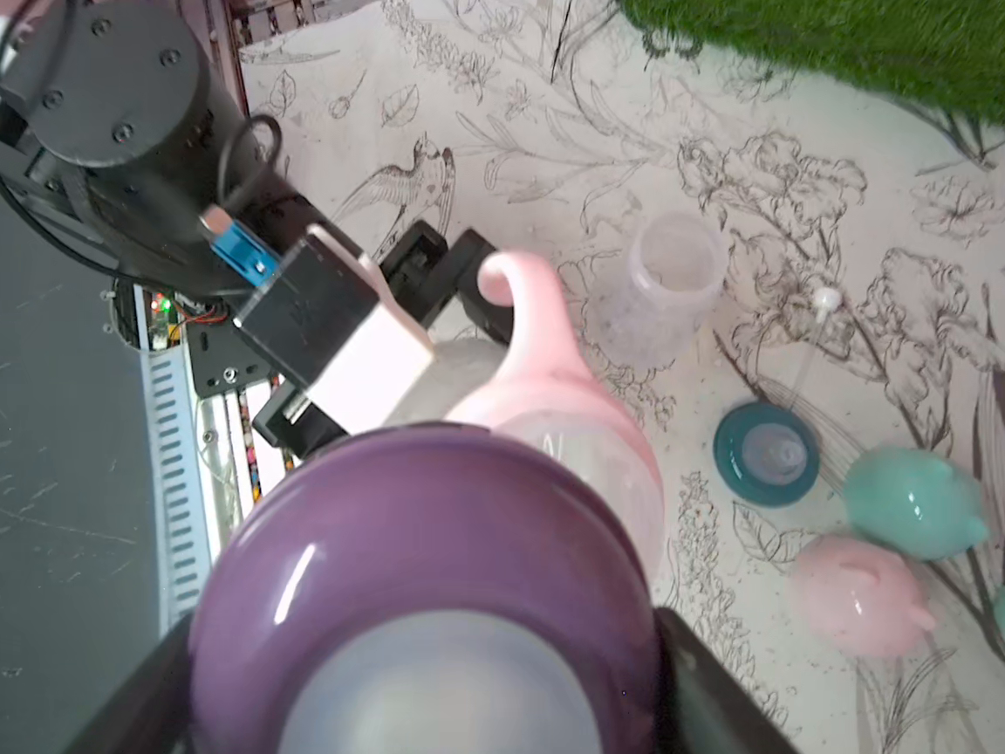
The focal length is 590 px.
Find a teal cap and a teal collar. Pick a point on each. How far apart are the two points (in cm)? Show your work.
Teal cap: pixel (912, 505), depth: about 37.2 cm
Teal collar: pixel (768, 453), depth: about 40.4 cm
Difference in the image plane: about 7.7 cm
Depth difference = 40.4 - 37.2 = 3.2 cm
Total distance = sqrt(difference in the image plane^2 + depth difference^2) = sqrt(7.7^2 + 3.2^2) = 8.3 cm
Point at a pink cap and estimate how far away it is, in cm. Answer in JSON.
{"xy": [857, 606], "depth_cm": 35.9}
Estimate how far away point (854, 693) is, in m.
0.385
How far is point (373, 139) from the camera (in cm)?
55.0
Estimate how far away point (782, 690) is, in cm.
39.1
